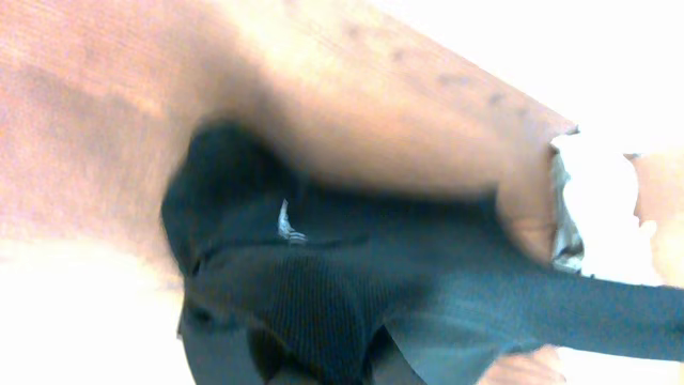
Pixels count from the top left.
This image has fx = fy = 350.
Prompt: What distance is the point at <214, 190> from the camera at? (in mm) Reply in plain English.
Response: About 385mm from the camera.

Prompt: From where the camera is, is the point at <238, 47> the more distant one compared to the point at <22, 42>? Return a boolean.
Response: true

Prompt: Please give distance of the point at <579, 61> from the point at <22, 42>. (in mm) Reply in plain English.
Response: Somewhere around 875mm.

Prompt: From where this photo was taken, how far away is the point at <138, 260>? (in mm) Reply in plain English.
Response: The camera is 355mm from the point at <138, 260>.

Prompt: Give me the depth of the point at <104, 163>. (in mm) Reply in plain English.
Response: Looks like 360mm.

Prompt: Estimate the camera's range to the point at <488, 18>. (in mm) Reply in plain English.
Response: Roughly 621mm from the viewpoint.

Prompt: Quick one: depth of the point at <579, 61>? (in mm) Reply in plain English.
Response: Its depth is about 688mm.

